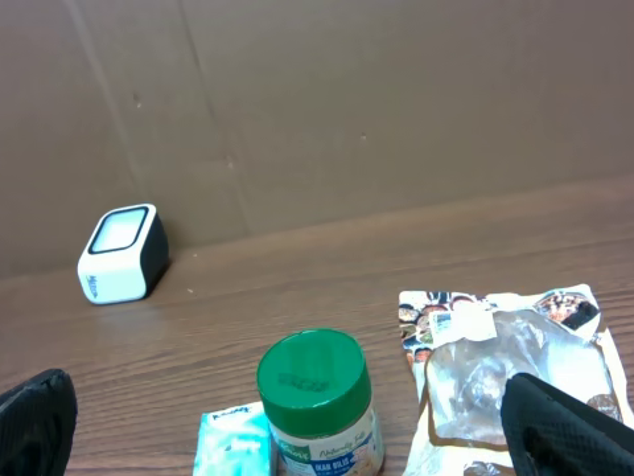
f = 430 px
The side-to-side move that centers the gripper on the green-lidded jar is 0.4 inches to the right.
In the pointing direction, the distance still to close between the jaws and the green-lidded jar is 3.9 inches.
